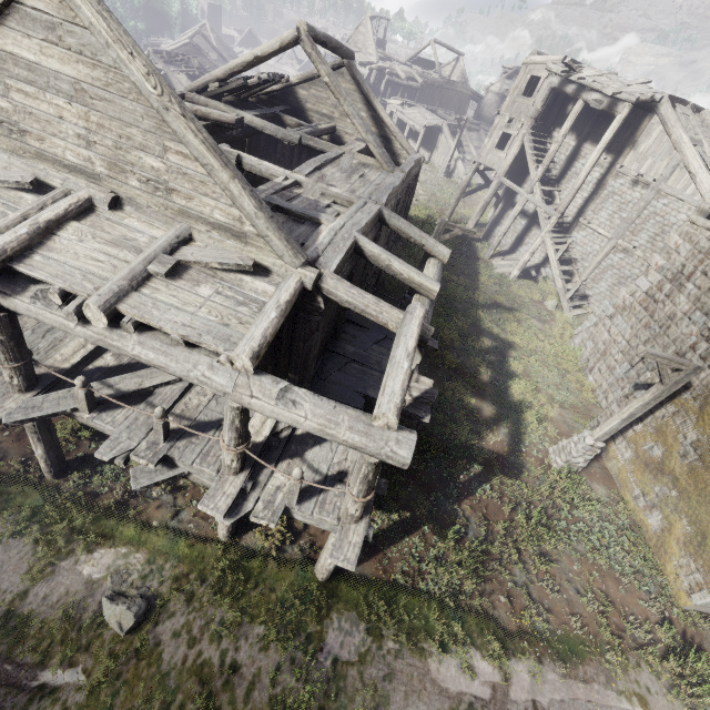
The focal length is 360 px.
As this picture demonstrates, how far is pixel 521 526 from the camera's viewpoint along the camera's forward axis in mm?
10289

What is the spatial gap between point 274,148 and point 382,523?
18.8m

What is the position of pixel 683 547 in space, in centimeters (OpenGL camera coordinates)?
(891, -521, -962)

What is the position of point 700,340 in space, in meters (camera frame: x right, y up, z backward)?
(10.19, 0.44, -10.47)

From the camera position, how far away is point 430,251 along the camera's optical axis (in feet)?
33.8

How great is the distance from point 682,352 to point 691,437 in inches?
103

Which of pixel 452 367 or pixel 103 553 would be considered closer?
pixel 103 553

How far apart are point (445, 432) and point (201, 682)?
897cm

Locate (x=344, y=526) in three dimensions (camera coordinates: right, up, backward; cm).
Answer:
(-19, -316, -655)

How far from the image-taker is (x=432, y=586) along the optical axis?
8766 millimetres

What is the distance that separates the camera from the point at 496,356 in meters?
16.4

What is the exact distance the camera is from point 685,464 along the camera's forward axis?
10.1m

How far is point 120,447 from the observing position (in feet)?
21.3

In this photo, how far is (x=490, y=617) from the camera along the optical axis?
838cm

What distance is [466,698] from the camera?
23.4 feet

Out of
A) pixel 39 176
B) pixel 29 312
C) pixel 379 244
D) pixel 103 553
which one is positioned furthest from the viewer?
pixel 379 244

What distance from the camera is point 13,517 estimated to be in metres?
7.36

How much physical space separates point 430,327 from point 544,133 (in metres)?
21.3

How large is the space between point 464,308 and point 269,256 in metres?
14.0

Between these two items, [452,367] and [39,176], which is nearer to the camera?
[39,176]

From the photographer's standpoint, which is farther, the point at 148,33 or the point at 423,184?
the point at 148,33

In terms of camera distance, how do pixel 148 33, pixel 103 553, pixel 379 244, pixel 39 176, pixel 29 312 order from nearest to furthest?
pixel 29 312 < pixel 39 176 < pixel 103 553 < pixel 379 244 < pixel 148 33

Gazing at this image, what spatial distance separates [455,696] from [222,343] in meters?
8.28
